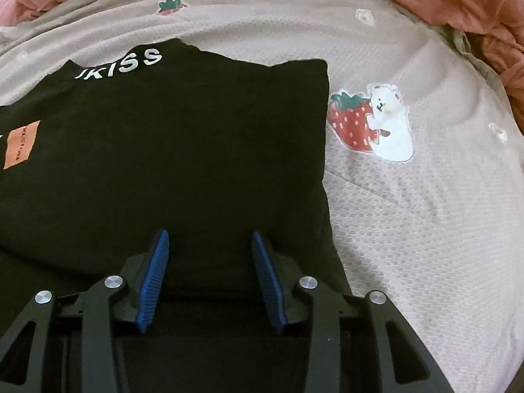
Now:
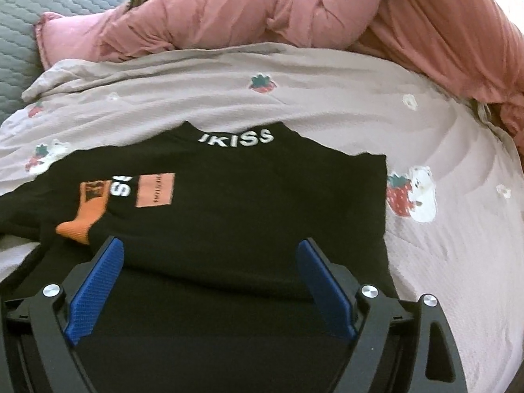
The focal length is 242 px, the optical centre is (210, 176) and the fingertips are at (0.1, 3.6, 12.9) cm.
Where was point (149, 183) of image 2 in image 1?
[16, 138]
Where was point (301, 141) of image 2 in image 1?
[199, 56]
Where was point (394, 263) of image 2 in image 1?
[346, 228]
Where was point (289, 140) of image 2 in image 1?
[183, 58]
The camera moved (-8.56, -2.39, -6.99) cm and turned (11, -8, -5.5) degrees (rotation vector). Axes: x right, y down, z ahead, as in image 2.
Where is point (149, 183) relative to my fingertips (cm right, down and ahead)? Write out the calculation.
In image 1: (16, 138)
Lens distortion: too large to triangulate
Depth by eye ≈ 27.5 cm
Right of the camera ≈ -7.1 cm
Down from the camera ≈ 0.9 cm
Offset = (right, down, depth) - fingertips = (-7.1, 0.9, 27.5) - (0.1, 3.6, 12.9) = (-7.2, -2.7, 14.6) cm
Between the fingers? no
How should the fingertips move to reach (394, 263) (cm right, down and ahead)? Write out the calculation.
In image 1: (346, 228)
Lens distortion: too large to triangulate
Depth by eye ≈ 16.9 cm
Right of the camera ≈ 17.5 cm
Down from the camera ≈ 8.3 cm
Offset = (right, down, depth) - fingertips = (17.5, 8.3, 16.9) - (0.1, 3.6, 12.9) = (17.4, 4.7, 4.0) cm
Between the fingers? no
